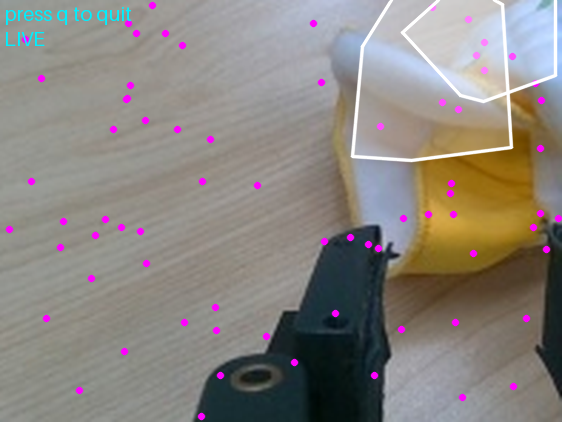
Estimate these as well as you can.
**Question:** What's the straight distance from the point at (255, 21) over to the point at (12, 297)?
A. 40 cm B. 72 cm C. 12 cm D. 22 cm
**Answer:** C

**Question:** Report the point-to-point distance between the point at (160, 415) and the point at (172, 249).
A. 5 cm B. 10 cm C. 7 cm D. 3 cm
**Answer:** A

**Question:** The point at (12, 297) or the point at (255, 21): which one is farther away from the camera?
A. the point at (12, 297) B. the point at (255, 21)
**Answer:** B

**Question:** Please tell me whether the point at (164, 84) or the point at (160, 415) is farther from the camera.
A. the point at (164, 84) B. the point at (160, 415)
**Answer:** A

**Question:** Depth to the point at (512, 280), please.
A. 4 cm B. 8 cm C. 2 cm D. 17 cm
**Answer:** D

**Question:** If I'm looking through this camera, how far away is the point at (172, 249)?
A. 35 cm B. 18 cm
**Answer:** B

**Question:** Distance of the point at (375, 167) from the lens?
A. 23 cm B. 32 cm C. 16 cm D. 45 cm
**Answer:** C

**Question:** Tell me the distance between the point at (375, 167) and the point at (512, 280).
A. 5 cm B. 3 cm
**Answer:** A

